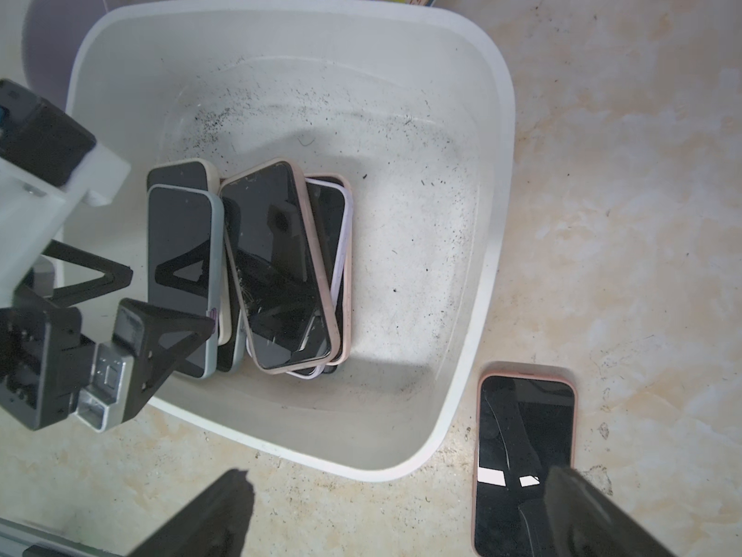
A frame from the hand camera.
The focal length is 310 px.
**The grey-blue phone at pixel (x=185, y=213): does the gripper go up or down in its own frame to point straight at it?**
Up

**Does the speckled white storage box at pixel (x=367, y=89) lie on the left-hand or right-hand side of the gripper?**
Left

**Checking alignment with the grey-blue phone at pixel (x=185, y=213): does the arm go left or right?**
Left

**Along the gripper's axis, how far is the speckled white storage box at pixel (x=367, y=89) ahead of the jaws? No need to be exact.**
Around 25cm

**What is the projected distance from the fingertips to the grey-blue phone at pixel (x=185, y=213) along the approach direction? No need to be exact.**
Around 19cm

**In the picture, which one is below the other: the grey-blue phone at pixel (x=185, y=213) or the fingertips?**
The fingertips

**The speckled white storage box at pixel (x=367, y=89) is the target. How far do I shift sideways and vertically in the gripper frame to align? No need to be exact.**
3cm to the left / 11cm up

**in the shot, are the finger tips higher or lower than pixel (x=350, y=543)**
Higher

